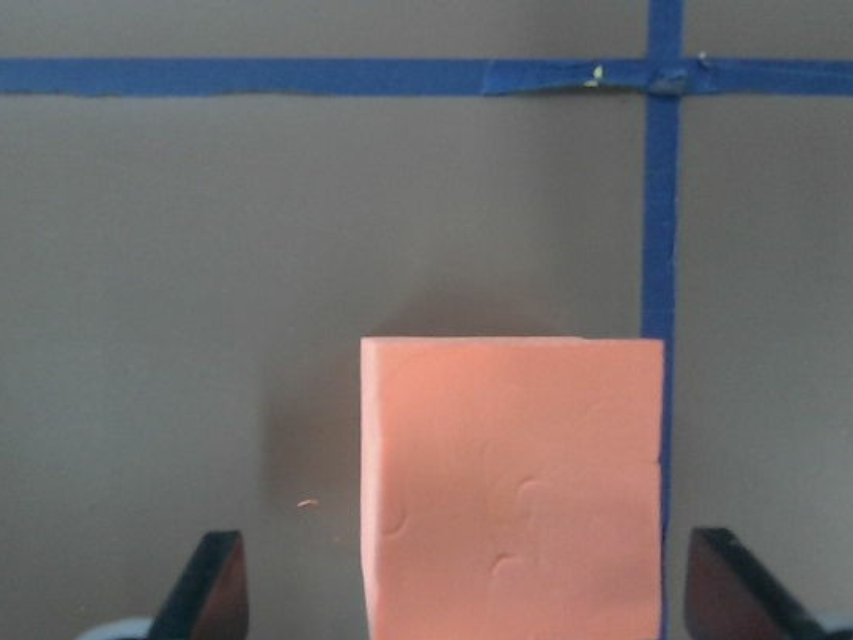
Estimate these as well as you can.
I need the distance from the fingertips to the orange block. Don't use digits.
One inch
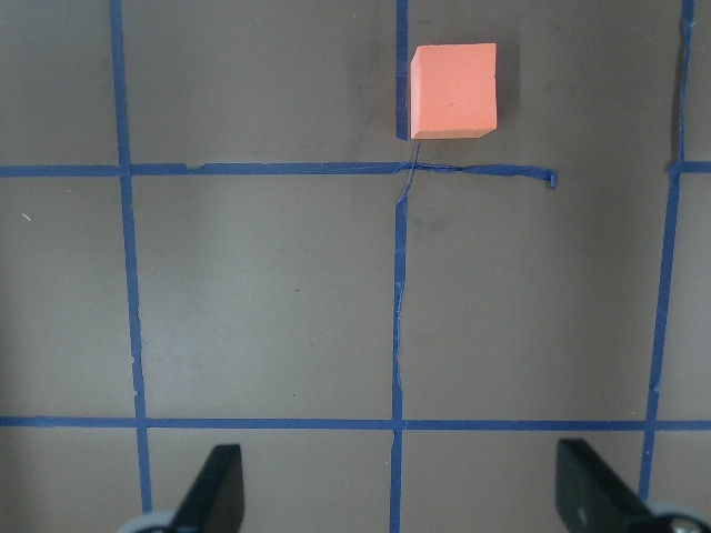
I need the distance from the fingertips to the orange block. Don't use digits.
Twelve inches
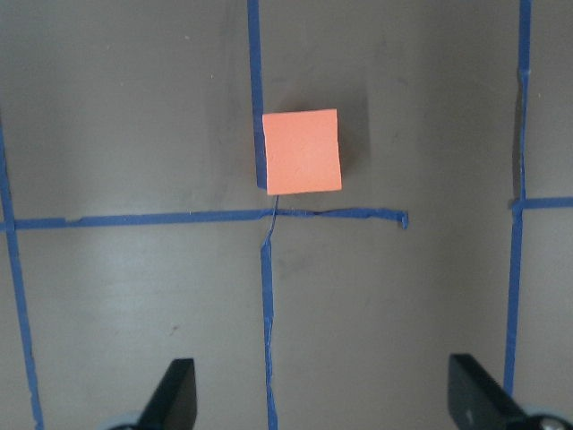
I need the distance from the fingertips to the orange block. Don't use digits.
Eight inches
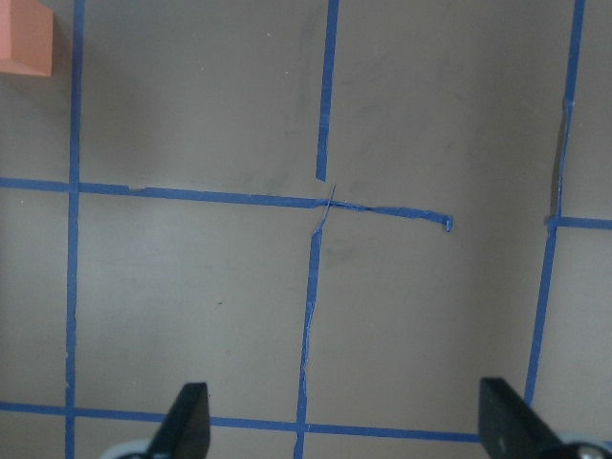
I need the distance from the fingertips to the orange block. Don't use digits.
Seventeen inches
